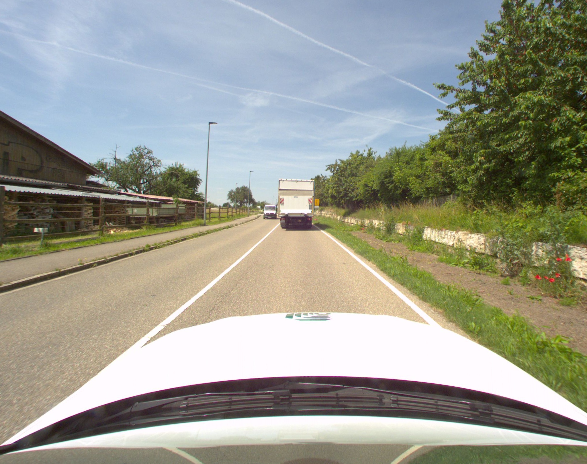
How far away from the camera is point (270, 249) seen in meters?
10.6

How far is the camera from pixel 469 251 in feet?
24.2

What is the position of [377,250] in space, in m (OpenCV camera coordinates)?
(3.04, 0.62, 9.96)

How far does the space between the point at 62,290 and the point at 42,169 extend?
65.4ft

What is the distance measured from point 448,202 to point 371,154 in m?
20.3

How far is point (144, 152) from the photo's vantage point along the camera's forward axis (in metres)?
37.1

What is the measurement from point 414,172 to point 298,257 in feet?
36.0

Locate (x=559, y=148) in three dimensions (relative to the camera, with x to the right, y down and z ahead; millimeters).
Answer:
(6826, -2095, 6704)

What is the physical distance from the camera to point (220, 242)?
13.0 meters

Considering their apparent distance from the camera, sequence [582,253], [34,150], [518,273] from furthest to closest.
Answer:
[34,150], [518,273], [582,253]

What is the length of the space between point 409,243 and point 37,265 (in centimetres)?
1188

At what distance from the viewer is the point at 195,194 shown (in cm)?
4445

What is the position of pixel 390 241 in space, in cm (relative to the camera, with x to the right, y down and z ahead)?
(478, 46, 1359)

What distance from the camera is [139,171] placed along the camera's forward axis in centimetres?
3607

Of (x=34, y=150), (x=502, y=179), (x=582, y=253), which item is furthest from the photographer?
(x=34, y=150)

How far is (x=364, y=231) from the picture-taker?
62.5ft

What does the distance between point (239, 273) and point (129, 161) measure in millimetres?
34486

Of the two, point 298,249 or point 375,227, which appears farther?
point 375,227

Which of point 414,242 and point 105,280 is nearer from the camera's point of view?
point 105,280

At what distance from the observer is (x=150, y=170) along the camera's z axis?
1397 inches

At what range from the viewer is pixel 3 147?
55.9 feet

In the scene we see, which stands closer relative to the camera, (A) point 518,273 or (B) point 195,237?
(A) point 518,273

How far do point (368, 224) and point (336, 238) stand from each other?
5275 millimetres
